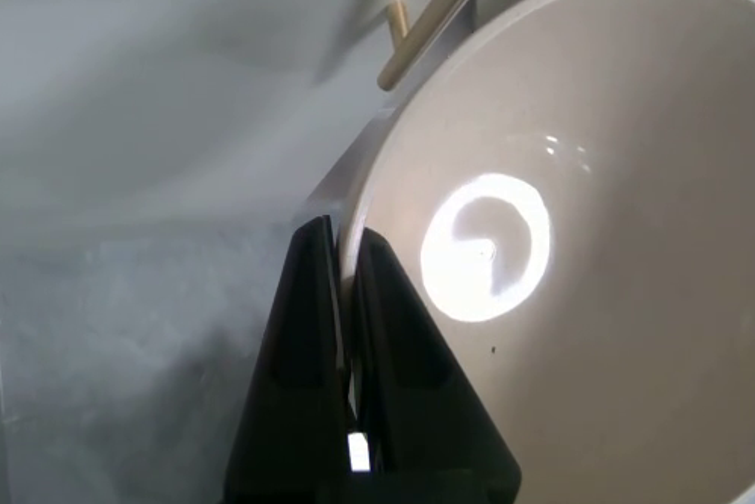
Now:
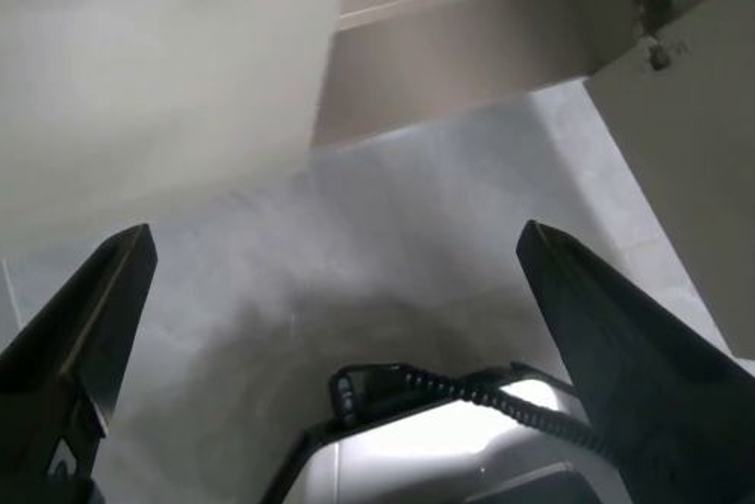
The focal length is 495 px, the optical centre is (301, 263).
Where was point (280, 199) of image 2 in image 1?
[259, 242]
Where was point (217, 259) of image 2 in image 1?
[195, 286]
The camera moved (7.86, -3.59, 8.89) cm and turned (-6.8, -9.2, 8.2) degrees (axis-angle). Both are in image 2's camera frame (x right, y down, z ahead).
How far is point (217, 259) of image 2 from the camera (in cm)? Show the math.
Match in image 1: (195, 286)
Lens distortion: small
With the camera's turn undone = (195, 286) rotated by (6.8, 9.2, -8.2) degrees = (276, 236)
Disparity in x = 276 - 217 = 59 px
Pixels from centre = 276 - 301 = -25 px
Depth = (focal length * move right - pixels from centre * move ahead) / disparity = (495 * 7.86 - (-25) * 8.89) / 59 = (3890.7 - (-222.25)) / 59 = 4112.95 / 59 = 69.7 cm
